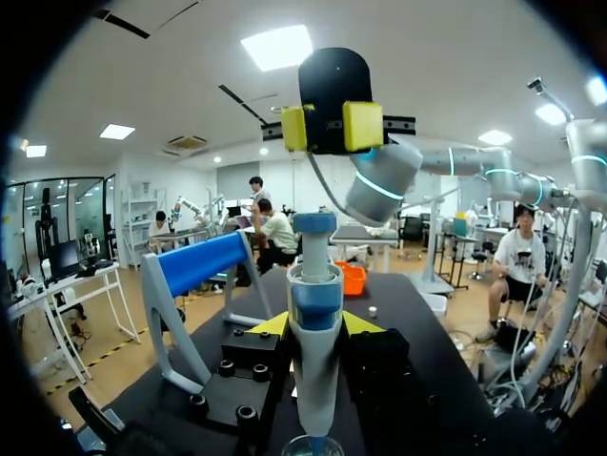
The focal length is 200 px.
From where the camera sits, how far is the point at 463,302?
1752 millimetres

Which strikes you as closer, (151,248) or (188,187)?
(151,248)

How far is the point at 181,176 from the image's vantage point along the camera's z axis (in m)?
4.817

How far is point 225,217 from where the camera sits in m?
3.284

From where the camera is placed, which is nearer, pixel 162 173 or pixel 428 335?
pixel 428 335

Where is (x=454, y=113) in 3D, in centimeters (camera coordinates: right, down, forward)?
(232.2, -186.2, 213.7)

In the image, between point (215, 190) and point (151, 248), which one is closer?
point (151, 248)

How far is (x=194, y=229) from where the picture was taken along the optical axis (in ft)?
10.895

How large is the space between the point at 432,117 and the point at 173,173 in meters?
5.992

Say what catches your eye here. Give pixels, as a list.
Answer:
- pipette (314,314)
- beaker (312,445)
- dropper (314,285)

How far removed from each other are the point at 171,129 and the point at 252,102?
1609 mm

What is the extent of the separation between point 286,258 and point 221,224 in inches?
51.61

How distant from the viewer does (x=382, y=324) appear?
49.4 cm

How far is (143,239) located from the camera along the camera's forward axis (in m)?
3.455

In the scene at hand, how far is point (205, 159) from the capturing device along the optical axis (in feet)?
16.179

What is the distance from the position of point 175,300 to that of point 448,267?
4.441 metres

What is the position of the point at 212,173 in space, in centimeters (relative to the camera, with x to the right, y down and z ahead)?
(-303.4, -185.0, 613.8)

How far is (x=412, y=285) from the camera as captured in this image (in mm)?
742
